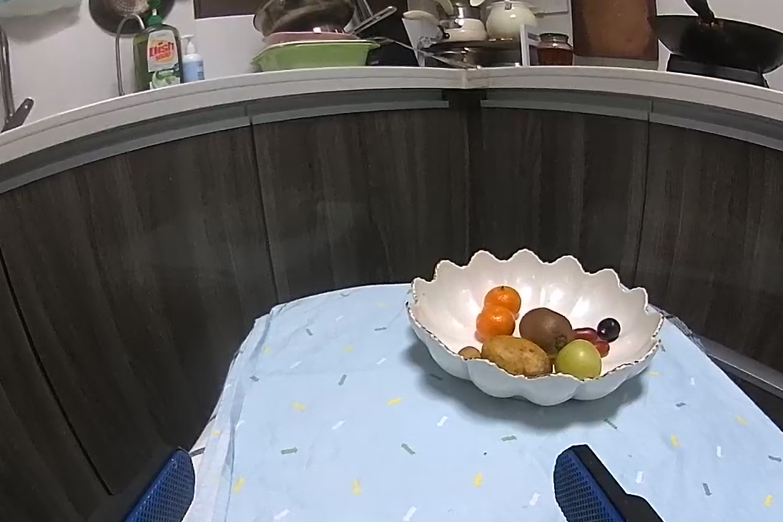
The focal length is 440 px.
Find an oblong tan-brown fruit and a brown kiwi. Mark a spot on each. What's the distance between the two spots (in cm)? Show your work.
Oblong tan-brown fruit: at (515, 355), depth ≈ 40.9 cm
Brown kiwi: at (540, 325), depth ≈ 43.2 cm
Difference across the image ≈ 4.5 cm
Depth difference = 43.2 - 40.9 = 2.3 cm
Total distance = √(difference across the image² + depth difference²) = √(4.5² + 2.3²) = 5.1 cm
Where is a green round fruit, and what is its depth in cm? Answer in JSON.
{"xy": [579, 357], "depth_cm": 38.1}
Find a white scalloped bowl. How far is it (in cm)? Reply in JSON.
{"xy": [444, 306], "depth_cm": 52.6}
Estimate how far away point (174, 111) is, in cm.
48.6
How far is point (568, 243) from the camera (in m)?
0.71
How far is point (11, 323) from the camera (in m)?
0.45
